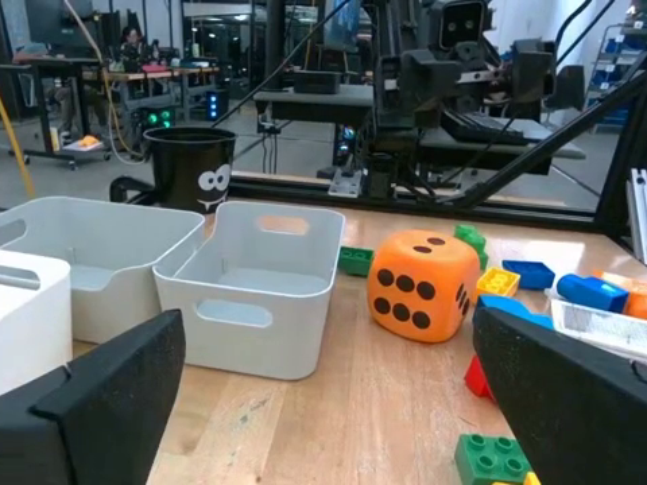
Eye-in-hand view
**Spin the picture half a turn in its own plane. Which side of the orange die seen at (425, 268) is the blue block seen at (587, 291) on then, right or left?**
left

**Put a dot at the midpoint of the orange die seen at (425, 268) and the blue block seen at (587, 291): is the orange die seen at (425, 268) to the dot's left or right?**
left

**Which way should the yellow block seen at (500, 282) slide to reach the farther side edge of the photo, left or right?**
left

